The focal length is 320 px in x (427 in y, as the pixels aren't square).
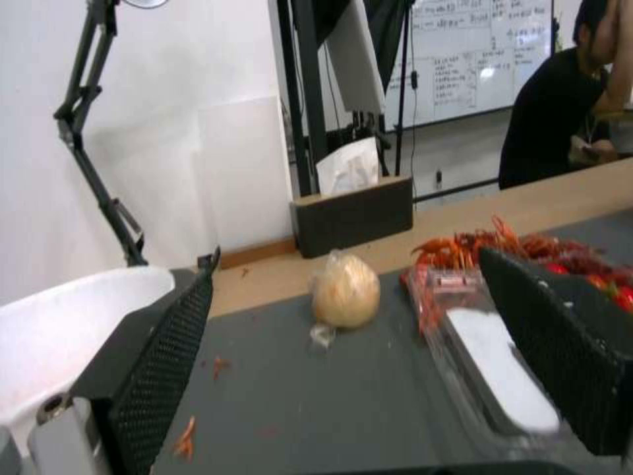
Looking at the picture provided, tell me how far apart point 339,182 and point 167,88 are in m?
0.403

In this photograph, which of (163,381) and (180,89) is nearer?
(163,381)

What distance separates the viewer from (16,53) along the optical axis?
26.02 inches

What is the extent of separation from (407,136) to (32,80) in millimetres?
2429

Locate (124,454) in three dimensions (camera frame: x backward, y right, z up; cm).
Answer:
(-7.0, -4.3, -3.6)

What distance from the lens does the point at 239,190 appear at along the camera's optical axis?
737mm

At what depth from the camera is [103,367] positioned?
0.077 m

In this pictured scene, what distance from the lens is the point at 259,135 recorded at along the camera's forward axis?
69.6cm

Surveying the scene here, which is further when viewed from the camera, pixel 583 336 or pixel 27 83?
pixel 27 83

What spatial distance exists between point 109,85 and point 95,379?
0.772m

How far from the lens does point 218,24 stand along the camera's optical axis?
67.2 cm

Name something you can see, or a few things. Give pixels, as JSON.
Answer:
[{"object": "clear plastic tray", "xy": [484, 355]}]

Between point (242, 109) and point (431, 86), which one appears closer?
point (242, 109)

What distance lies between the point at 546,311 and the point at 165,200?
30.54 inches

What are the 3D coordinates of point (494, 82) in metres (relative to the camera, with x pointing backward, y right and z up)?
(-2.560, 1.430, 0.945)

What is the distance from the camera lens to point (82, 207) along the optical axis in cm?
73.0

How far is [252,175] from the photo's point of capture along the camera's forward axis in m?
0.725

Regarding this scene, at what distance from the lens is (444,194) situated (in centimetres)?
289.8
